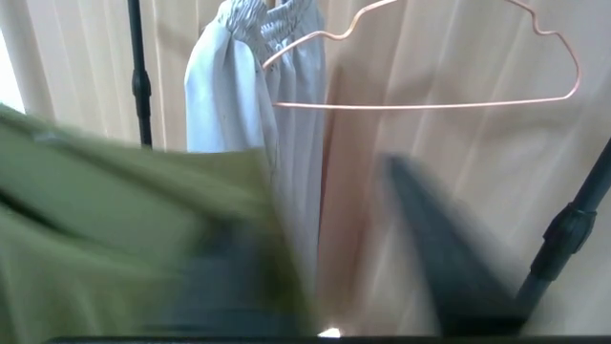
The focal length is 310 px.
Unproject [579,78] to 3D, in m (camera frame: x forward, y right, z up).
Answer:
(0.447, 0.404, 0.138)

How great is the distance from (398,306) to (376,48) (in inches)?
22.56

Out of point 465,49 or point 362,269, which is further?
point 362,269

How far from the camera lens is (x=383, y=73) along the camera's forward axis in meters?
0.544

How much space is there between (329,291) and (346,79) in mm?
544

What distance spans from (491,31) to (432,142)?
193 mm

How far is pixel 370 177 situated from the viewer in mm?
637

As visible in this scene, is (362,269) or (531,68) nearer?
(531,68)

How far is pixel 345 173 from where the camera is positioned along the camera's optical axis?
25.84 inches

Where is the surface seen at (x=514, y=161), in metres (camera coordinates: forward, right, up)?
(0.520, 0.356, 0.021)

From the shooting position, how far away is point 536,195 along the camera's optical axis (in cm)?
52.6

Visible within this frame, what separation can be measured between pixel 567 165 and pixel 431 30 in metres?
0.311

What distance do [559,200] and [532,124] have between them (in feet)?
0.470

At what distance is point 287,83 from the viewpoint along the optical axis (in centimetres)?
40.1

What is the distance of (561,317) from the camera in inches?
23.05

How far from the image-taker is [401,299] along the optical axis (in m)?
0.719

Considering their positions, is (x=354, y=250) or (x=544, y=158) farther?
(x=354, y=250)

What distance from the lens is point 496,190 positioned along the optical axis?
548 millimetres

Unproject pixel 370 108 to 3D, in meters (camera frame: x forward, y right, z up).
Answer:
(0.586, 0.127, 0.123)

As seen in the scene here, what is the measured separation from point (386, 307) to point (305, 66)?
60.1 cm

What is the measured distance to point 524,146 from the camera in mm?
506
